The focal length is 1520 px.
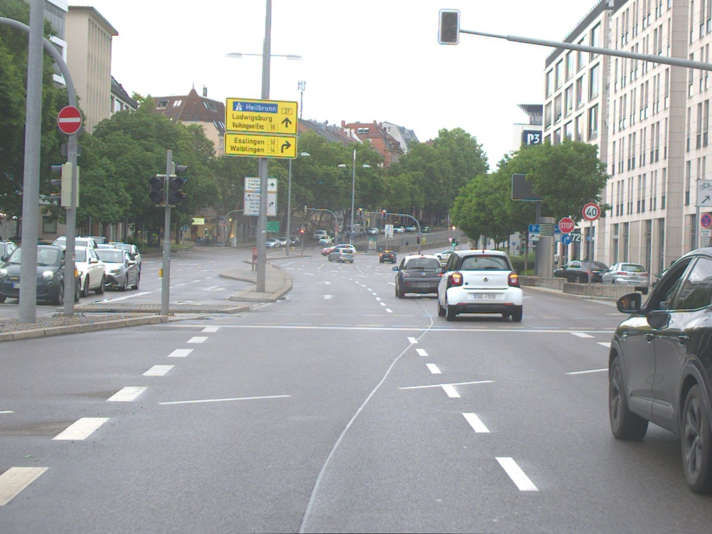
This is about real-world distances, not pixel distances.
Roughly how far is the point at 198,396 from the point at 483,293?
16782mm

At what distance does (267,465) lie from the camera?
1097 centimetres

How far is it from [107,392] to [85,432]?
130 inches

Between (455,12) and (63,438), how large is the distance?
21128 mm

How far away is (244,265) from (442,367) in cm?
5828

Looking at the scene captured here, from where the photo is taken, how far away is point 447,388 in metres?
17.0

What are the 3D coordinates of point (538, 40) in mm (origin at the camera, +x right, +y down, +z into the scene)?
(3835, -4718, 32003)

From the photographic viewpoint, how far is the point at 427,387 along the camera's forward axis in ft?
56.5

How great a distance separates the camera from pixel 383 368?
1923 cm

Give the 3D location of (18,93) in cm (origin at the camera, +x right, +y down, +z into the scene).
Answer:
(-1363, -696, 6149)

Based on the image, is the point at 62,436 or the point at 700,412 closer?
the point at 700,412

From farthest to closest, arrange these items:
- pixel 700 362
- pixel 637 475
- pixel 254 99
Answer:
pixel 254 99 > pixel 637 475 > pixel 700 362

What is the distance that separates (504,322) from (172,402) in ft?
52.1

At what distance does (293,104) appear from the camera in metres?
53.4

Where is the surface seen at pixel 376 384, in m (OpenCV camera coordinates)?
(0.23, 1.31, 17.16)

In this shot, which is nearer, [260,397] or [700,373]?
[700,373]

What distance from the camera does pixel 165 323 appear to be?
28287mm

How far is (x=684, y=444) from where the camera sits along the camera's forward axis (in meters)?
10.1

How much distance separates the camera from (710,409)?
940 cm

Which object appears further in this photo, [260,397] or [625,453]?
[260,397]

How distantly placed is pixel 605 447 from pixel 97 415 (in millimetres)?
4655

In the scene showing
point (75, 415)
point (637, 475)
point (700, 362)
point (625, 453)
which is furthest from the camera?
point (75, 415)

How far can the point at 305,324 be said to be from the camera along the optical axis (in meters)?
28.6
